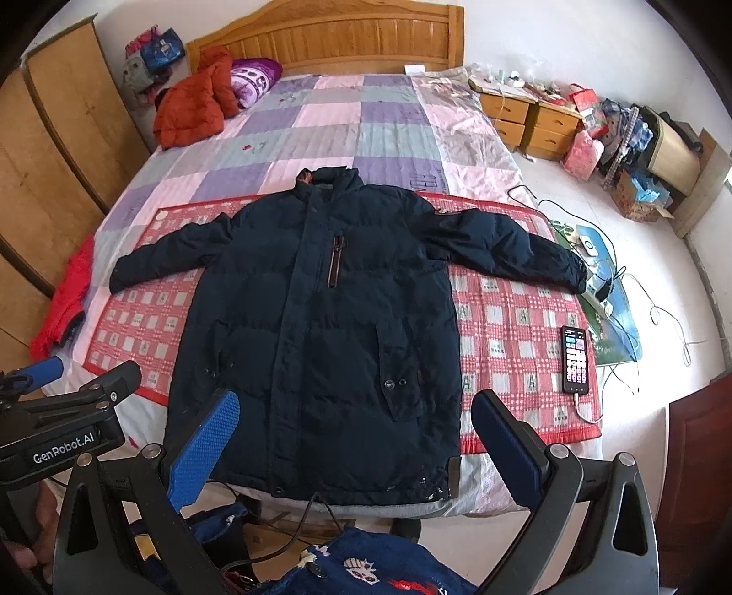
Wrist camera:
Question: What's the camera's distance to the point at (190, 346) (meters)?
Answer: 0.574 meters from the camera.

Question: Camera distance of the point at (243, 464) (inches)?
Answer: Maybe 18.0 inches.

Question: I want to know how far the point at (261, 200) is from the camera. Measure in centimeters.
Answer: Depth: 80.2 centimeters.

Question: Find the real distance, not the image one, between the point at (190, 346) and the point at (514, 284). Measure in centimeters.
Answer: Estimated: 80.3 centimeters.

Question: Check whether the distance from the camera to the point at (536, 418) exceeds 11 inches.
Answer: Yes.

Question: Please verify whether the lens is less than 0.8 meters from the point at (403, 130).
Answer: No.

